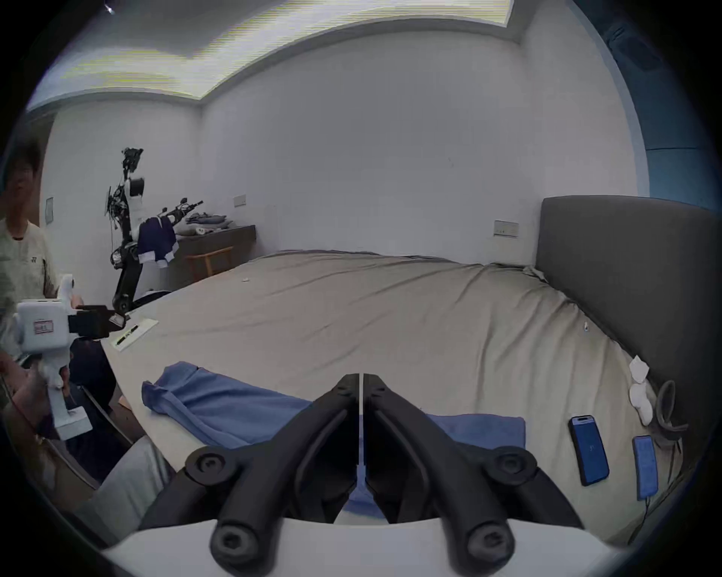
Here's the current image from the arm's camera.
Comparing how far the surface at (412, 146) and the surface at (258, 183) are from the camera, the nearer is the surface at (412, 146).
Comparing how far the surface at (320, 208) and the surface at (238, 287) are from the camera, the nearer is the surface at (238, 287).
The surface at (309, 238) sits 5.3 ft from the camera.
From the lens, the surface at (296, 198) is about 5.0 ft away.
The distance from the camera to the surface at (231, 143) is 4.9 ft.
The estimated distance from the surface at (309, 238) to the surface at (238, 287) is 2.7 ft.
